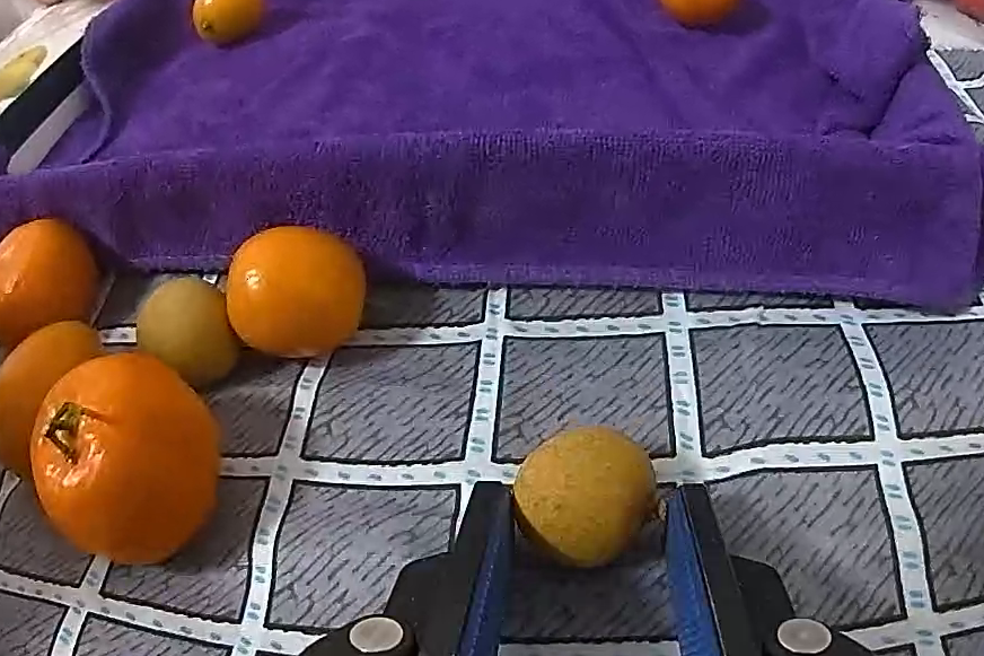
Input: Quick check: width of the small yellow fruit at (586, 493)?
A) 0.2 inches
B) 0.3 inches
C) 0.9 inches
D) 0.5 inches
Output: C)
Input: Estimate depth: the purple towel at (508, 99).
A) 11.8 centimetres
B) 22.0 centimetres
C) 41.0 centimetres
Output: B)
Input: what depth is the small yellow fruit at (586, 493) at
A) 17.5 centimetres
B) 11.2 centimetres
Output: B)
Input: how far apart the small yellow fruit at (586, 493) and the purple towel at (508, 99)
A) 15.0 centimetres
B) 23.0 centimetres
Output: A)
